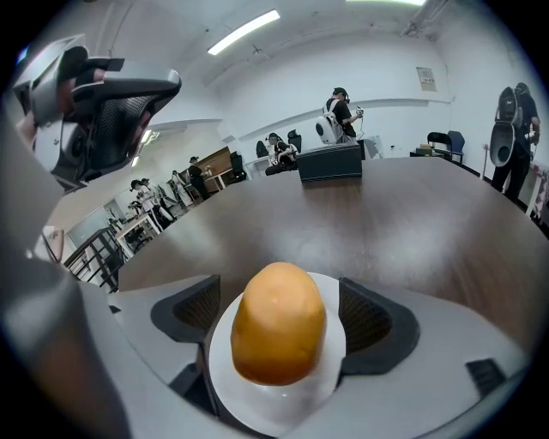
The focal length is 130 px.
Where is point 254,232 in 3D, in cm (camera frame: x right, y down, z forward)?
(-4.8, 3.8, 29.1)

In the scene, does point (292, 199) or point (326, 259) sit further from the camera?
point (292, 199)

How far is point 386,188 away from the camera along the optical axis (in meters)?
0.270

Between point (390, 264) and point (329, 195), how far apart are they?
228 millimetres

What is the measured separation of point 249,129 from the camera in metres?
3.421

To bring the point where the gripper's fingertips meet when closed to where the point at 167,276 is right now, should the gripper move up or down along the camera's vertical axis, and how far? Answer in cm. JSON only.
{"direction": "down", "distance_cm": 8.9}

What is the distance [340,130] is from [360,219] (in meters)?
2.026

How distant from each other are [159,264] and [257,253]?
319mm

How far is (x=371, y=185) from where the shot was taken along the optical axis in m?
0.304

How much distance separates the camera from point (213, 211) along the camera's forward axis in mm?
527

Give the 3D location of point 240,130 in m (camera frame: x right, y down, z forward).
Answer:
(-1.075, -2.611, 3.525)

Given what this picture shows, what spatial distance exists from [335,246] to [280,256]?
0.088 m

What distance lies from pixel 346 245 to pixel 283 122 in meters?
3.826

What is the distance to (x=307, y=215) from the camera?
0.928ft

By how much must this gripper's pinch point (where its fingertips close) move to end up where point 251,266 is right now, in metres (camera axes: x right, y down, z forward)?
(-0.033, 0.030, 0.100)

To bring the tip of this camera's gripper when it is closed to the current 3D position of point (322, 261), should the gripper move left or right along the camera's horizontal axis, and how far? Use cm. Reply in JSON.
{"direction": "right", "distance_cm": 7.3}

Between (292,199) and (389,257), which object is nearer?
(389,257)

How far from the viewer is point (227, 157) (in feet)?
13.950

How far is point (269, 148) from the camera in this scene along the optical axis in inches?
135.83

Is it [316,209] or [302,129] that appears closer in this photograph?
[316,209]

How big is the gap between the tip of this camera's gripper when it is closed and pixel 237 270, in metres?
0.122

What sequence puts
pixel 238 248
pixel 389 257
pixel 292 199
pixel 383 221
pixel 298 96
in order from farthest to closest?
1. pixel 298 96
2. pixel 292 199
3. pixel 238 248
4. pixel 383 221
5. pixel 389 257

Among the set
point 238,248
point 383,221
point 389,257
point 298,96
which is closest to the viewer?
point 389,257

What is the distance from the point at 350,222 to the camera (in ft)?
0.718

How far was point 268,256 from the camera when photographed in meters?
0.214

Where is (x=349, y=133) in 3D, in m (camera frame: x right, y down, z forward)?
(1.090, -1.220, 1.592)

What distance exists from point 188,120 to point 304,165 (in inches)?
138.25
